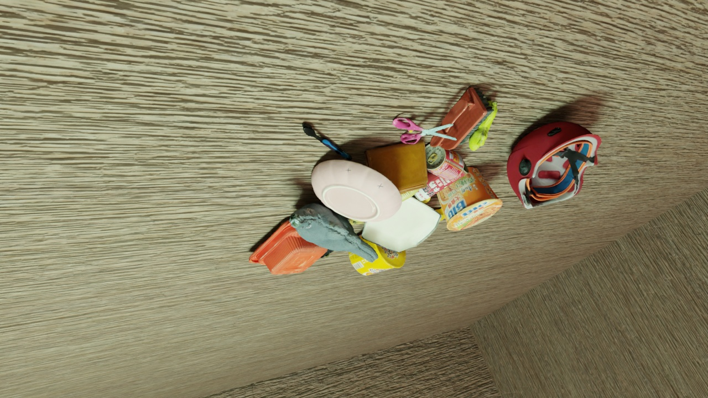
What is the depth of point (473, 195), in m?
1.235
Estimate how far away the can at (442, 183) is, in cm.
120.5
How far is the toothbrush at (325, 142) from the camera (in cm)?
95.0
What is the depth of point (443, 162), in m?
1.081
